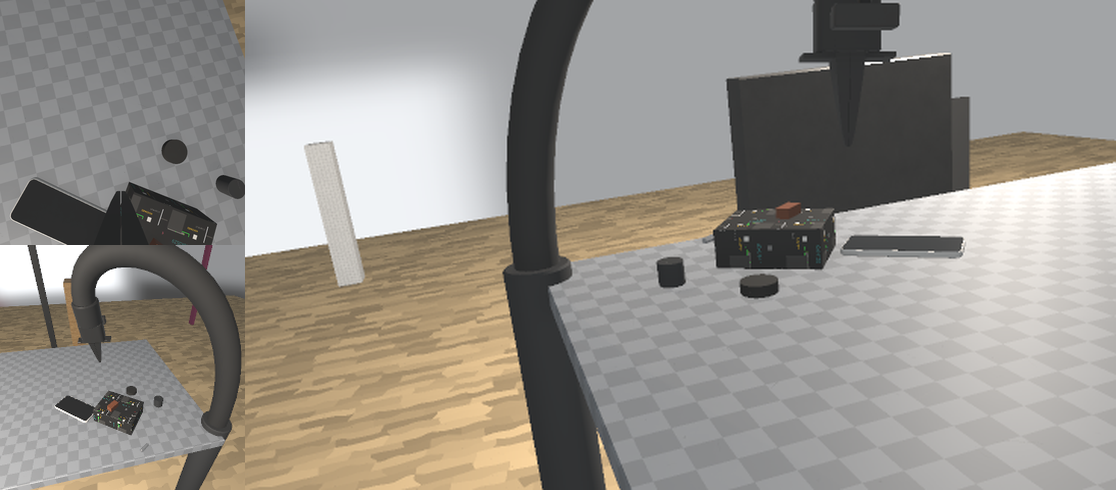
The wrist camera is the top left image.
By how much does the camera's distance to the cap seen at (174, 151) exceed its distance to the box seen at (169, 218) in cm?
5.2 centimetres
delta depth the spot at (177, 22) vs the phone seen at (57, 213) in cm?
7.7 centimetres
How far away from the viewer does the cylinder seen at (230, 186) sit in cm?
25.0 centimetres
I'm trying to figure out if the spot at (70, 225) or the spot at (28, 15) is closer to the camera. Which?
the spot at (70, 225)
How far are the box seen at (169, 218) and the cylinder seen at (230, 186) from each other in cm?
12.7 centimetres
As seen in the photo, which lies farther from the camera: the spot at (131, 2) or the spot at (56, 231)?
the spot at (131, 2)
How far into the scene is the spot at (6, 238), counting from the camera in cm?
23.2 centimetres
